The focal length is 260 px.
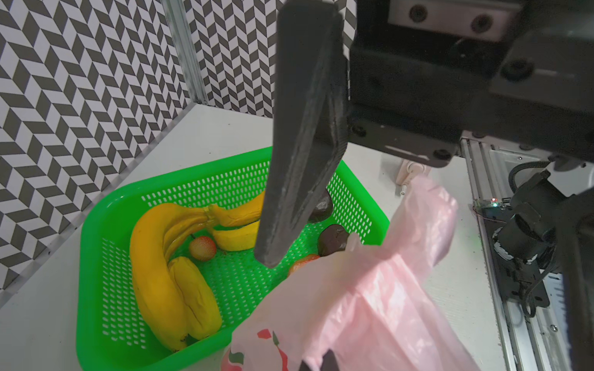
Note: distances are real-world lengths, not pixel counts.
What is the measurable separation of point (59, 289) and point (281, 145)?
484mm

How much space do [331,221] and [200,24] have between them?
52.7 cm

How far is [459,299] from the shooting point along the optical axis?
38.0 cm

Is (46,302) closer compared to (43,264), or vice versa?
(46,302)

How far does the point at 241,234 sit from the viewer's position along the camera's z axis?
0.403m

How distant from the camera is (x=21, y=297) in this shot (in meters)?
0.381

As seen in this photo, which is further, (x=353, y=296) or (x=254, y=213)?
(x=254, y=213)

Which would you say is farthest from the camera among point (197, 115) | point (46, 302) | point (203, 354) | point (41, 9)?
point (197, 115)

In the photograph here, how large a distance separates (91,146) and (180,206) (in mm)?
254

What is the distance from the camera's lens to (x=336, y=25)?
0.265 feet

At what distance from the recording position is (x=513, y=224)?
401 mm

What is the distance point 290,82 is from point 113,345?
327 millimetres

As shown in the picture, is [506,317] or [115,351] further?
[506,317]

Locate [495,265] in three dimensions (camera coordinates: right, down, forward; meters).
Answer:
(0.338, 0.127, 0.414)

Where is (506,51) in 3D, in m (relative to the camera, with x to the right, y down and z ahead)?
(0.063, -0.038, 0.080)

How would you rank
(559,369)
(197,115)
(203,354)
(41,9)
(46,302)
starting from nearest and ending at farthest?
(203,354), (559,369), (46,302), (41,9), (197,115)

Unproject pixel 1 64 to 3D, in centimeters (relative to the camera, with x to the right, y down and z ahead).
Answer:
(-38.0, -14.2, 37.9)

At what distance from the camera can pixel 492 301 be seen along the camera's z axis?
1.238 ft

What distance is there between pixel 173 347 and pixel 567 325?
34.2cm

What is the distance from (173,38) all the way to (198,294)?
0.576m

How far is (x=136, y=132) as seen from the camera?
1.933 ft

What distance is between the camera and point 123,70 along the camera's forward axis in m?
0.545

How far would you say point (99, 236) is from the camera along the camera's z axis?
0.339 m
